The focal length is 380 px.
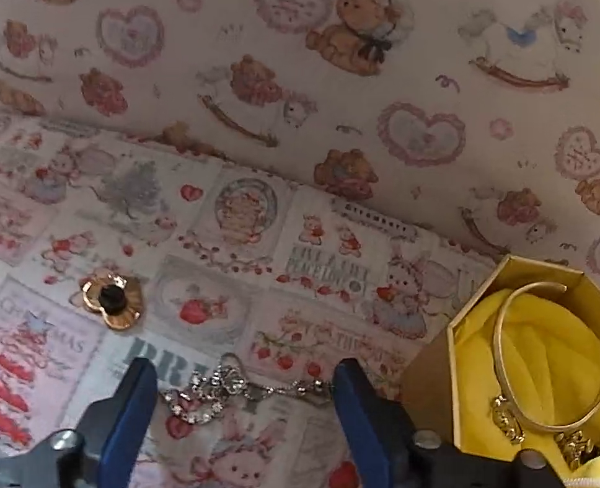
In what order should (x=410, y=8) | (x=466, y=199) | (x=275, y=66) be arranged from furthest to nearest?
(x=466, y=199)
(x=275, y=66)
(x=410, y=8)

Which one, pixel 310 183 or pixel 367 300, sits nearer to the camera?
pixel 367 300

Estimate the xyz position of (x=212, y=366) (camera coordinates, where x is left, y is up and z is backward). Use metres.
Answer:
(0.030, -0.043, -0.125)

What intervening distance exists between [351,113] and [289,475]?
0.445ft

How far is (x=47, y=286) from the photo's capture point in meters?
0.126

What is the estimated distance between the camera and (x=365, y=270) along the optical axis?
16.2cm

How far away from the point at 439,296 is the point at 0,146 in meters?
0.246

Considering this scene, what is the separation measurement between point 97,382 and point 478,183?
17.3 centimetres

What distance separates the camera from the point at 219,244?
0.155 meters

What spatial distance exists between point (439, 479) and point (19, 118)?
0.857 ft

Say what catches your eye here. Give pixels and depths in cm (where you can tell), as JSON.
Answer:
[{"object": "rhinestone chain", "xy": [222, 392]}, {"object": "yellow-lined box", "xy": [558, 395], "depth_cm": 12.4}]

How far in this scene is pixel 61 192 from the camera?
0.502ft

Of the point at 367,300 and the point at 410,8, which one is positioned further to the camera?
the point at 367,300

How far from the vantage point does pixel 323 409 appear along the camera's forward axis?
12.3 cm

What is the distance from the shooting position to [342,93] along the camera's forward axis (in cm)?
14.2

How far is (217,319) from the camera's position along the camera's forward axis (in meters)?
0.136

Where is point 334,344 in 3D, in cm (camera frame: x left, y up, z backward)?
(-1.3, -3.7, -13.9)

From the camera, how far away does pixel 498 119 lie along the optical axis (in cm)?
12.9
